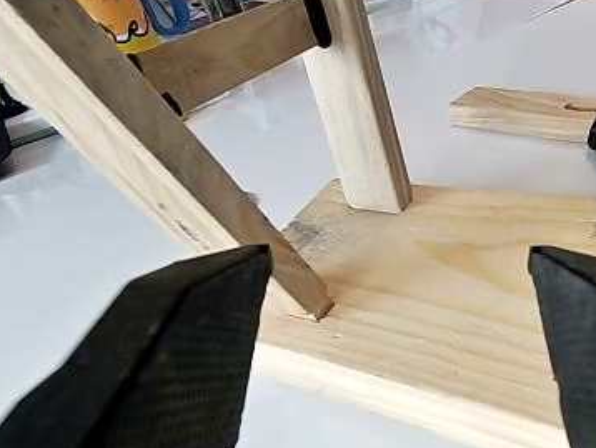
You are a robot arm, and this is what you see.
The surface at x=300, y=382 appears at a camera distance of 223 millimetres.
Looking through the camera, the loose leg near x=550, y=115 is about 331 millimetres away.
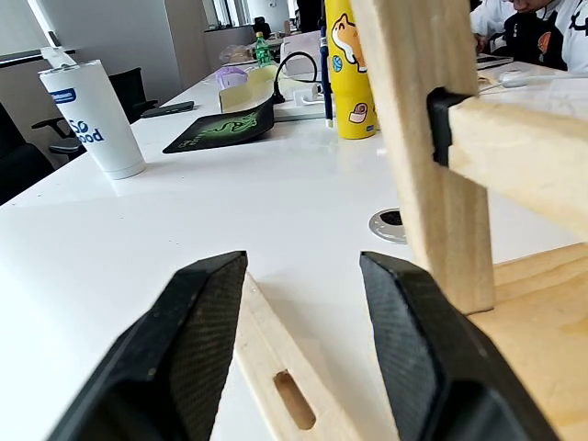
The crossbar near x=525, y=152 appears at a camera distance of 78 millimetres.
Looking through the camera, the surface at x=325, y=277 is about 228 millimetres away.
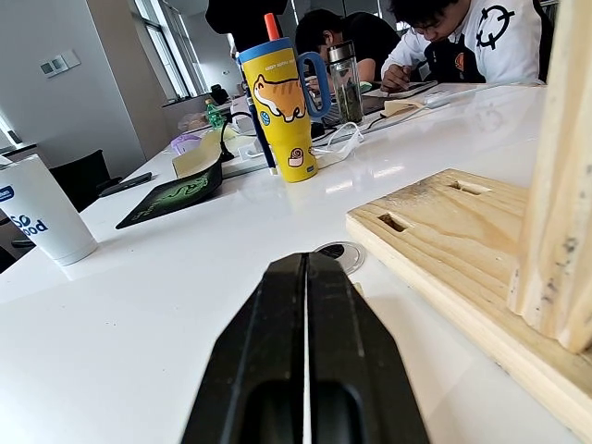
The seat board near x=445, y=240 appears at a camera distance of 213 millimetres.
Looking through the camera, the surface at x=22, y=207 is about 406 millimetres away.
